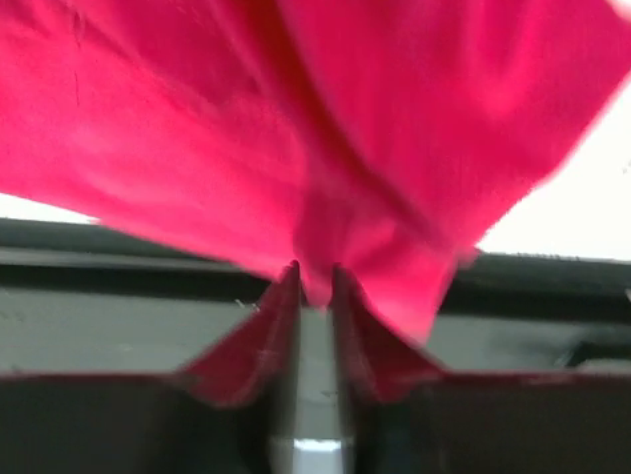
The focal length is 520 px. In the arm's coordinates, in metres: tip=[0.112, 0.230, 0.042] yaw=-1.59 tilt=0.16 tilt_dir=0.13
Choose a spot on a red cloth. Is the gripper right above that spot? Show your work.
Red cloth: pixel (258, 72)
Spot straight below the gripper: (316, 263)
Gap right in the picture ≈ -0.007 m
Gap up in the picture ≈ 0.073 m
Picture right, in the arm's axes = (cos(yaw), sin(yaw)) = (cos(-1.59), sin(-1.59)) = (-0.019, -1.000)
Picture up, in the arm's axes = (-sin(yaw), cos(yaw)) = (1.000, -0.019)
Move = gap right * picture right + gap up * picture up = -0.007 * (-0.019, -1.000) + 0.073 * (1.000, -0.019) = (0.073, 0.006) m
Target = tip + move = (0.112, 0.230) + (0.073, 0.006) = (0.185, 0.236) m
Length of the move = sqrt(0.073^2 + 0.006^2) = 0.073 m
Lined up (within 0.02 m)? 0.073 >= 0.02, so no
